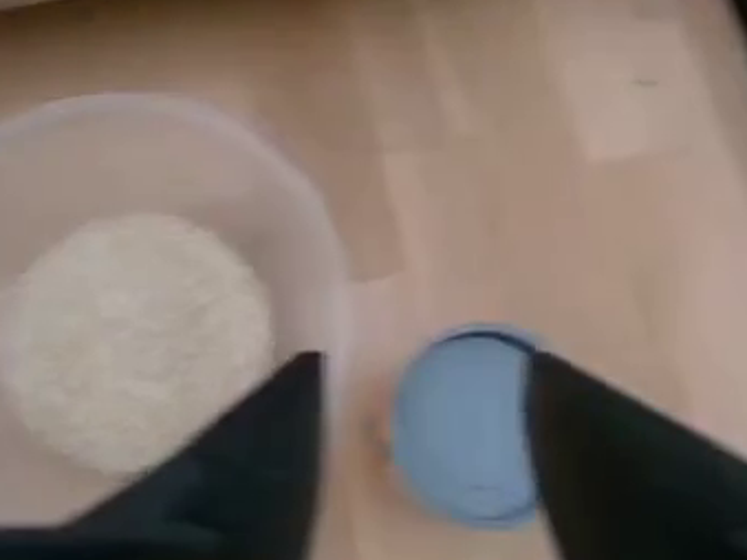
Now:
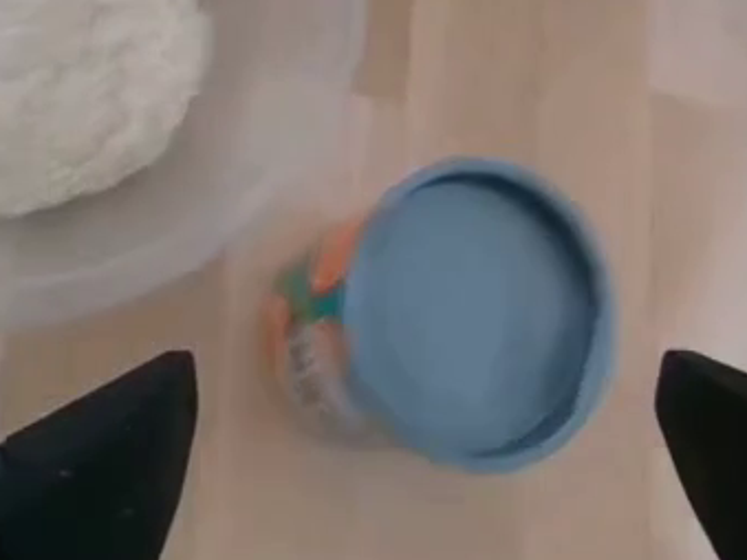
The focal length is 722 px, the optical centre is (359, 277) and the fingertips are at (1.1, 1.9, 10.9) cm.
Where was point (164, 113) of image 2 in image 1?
[257, 357]
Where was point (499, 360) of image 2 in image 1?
[497, 454]
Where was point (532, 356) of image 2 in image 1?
[518, 442]
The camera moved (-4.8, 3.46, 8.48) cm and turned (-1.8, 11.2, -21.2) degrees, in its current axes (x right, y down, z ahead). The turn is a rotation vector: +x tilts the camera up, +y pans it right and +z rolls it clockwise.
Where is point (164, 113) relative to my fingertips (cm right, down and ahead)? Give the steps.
In image 1: (257, 357)
Lens distortion: small
Corrected for the turn = (257, 357) rotated by (1.8, -11.2, 21.2) degrees = (91, 267)
Disparity in y = 267 − 113 = 154 px
Pixels from centre = 267 − 277 = -10 px
Depth = (focal length × move down − pixels from centre × move ahead) ÷ disparity = (722 × 3.46 − (-10) × 8.48) ÷ 154 = (2498.12 − (-84.8)) ÷ 154 = 2582.92 ÷ 154 = 16.8 cm
Right of the camera = (x − centre x) × depth ÷ focal length = (164 − 359) × 16.8 ÷ 722 = -4.5 cm
Down from the camera = (y − centre y) × depth ÷ focal length = (113 − 277) × 16.8 ÷ 722 = -3.8 cm
Offset = (right, down, depth) − fingertips = (-4.5, -3.8, 16.8) − (1.1, 1.9, 10.9) = (-5.6, -5.7, 5.9) cm
Would closing now pinch that exact spot? no
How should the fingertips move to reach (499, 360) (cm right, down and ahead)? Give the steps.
In image 1: (497, 454)
Lens distortion: small
Corrected for the turn = (497, 454) rotated by (1.8, -11.2, 21.2) degrees = (289, 441)
Disparity in x = 289 − 499 = -210 px
Pixels from centre = 289 − 359 = -70 px
Depth = (focal length × move right − pixels from centre × move ahead) ÷ disparity = (722 × (-4.8) − (-70) × 8.48) ÷ (-210) = (-3465.6 − (-593.6)) ÷ (-210) = -2872 ÷ (-210) = 13.7 cm
Right of the camera = (x − centre x) × depth ÷ focal length = (499 − 359) × 13.7 ÷ 722 = 2.7 cm
Down from the camera = (y − centre y) × depth ÷ focal length = (360 − 277) × 13.7 ÷ 722 = 1.6 cm
Offset = (right, down, depth) − fingertips = (2.7, 1.6, 13.7) − (1.1, 1.9, 10.9) = (1.6, -0.3, 2.8) cm
Would closing now pinch that exact spot? no
